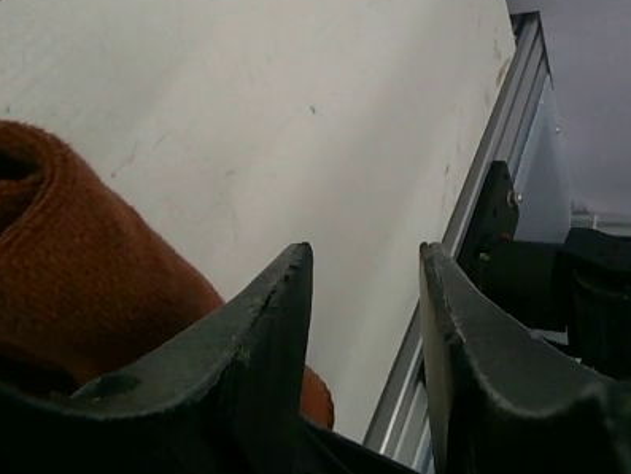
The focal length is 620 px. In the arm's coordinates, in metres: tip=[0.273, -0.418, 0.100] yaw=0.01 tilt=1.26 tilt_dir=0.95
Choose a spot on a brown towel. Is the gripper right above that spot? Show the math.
Brown towel: pixel (26, 277)
Going straight down, the gripper lands at: (114, 229)
Offset right in the image ~ -0.061 m
Offset up in the image ~ 0.000 m
Image right, in the arm's axes = (cos(yaw), sin(yaw)) = (cos(0.01), sin(0.01)) = (1.000, 0.010)
Image up, in the arm's axes = (-sin(yaw), cos(yaw)) = (-0.010, 1.000)
Move = offset right * image right + offset up * image up = -0.061 * (1.000, 0.010) + 0.000 * (-0.010, 1.000) = (-0.061, -0.001) m
Target = tip + move = (0.273, -0.418) + (-0.061, -0.001) = (0.212, -0.419) m
Distance to move = sqrt((-0.061)**2 + (-0.001)**2) = 0.061 m
Lined up (within 0.02 m)? 0.061 >= 0.02, so no
